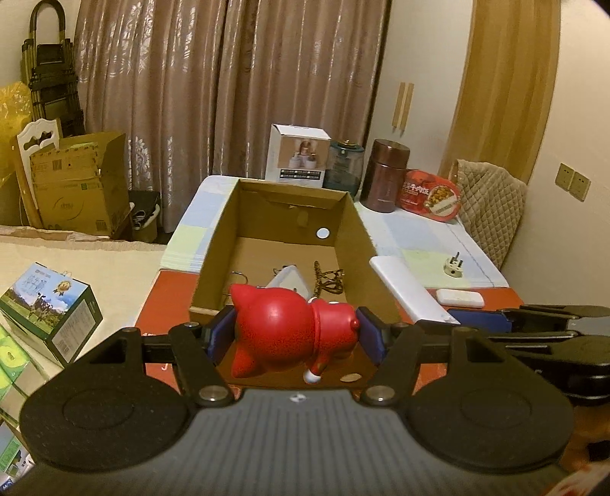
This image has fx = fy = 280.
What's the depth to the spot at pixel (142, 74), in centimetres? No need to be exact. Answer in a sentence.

From the lens, the spot at pixel (142, 74) is about 125 centimetres away.

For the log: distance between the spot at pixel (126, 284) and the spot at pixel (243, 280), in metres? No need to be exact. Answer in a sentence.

From the spot at pixel (126, 284) to the spot at pixel (243, 280) it is 0.53 metres.

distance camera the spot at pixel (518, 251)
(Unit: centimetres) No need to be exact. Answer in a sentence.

Seen from the camera, the spot at pixel (518, 251) lies at a depth of 99 centimetres.

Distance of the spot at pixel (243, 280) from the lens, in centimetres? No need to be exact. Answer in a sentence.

The camera sees the spot at pixel (243, 280) at a depth of 48 centimetres.

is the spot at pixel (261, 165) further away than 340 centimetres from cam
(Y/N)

N.

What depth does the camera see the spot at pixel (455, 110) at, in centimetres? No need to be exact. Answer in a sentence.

The z-distance from the camera to the spot at pixel (455, 110) is 77 centimetres.

